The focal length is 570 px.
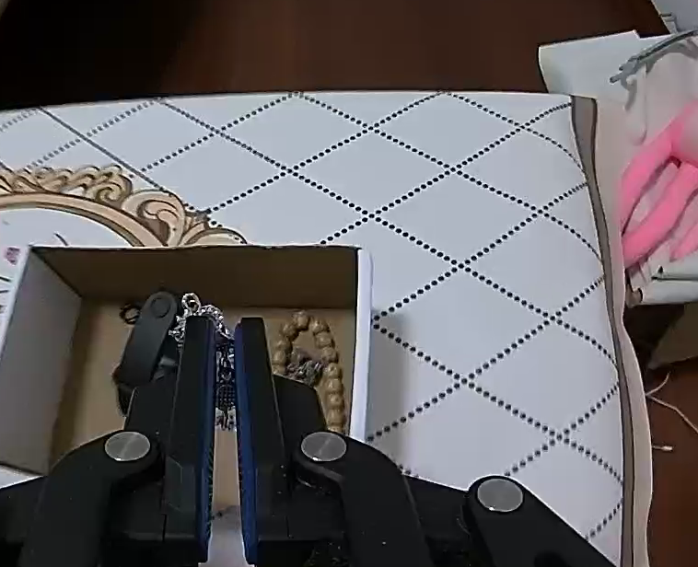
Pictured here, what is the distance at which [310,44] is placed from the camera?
39.65 inches

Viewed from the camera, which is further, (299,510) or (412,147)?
(412,147)

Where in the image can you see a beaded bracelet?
[311, 346]

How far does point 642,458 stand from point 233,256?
27.0 cm

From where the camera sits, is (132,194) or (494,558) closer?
(494,558)

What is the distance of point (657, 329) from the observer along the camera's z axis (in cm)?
60.5

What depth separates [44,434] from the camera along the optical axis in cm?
27.7

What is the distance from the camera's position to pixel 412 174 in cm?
35.3

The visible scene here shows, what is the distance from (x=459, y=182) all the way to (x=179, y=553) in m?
0.310

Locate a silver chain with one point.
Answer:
(201, 311)

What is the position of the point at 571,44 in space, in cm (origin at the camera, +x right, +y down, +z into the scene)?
(32.2, -30.7, 69.5)

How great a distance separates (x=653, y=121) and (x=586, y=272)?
476mm

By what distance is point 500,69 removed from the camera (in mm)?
966

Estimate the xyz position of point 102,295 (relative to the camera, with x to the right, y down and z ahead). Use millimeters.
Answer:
(-143, 10, 312)

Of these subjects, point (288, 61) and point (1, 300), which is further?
point (288, 61)

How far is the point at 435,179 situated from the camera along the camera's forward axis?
35.1 centimetres

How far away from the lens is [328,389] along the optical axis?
0.293 m

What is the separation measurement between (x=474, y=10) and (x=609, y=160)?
788mm

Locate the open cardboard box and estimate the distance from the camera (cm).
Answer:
(191, 263), 27.2 cm

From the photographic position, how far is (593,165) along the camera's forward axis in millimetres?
379

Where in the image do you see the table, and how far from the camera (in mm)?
(459,226), 337 mm
